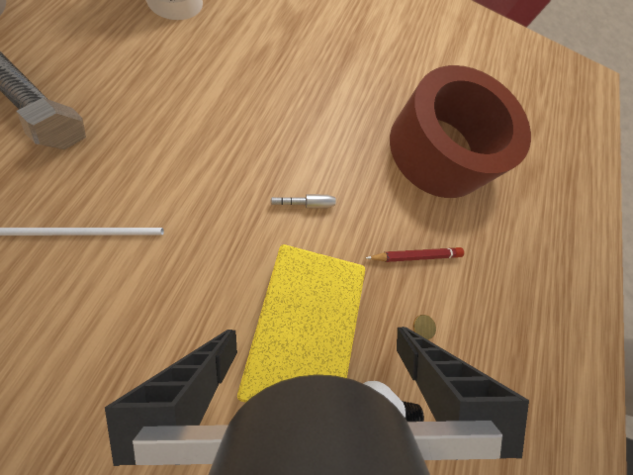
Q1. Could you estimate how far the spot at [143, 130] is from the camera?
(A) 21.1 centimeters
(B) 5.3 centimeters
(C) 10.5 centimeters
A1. A

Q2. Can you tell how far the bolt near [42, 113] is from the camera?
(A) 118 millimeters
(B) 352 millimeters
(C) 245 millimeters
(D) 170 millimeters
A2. D

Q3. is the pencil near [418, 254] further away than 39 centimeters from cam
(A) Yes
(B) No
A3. B

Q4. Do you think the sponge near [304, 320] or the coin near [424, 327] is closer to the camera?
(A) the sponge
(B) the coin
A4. A

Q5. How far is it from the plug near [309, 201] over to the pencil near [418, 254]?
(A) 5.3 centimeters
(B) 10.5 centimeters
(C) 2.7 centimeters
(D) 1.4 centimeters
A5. B

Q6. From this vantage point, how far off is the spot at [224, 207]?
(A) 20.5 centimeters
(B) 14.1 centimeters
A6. A

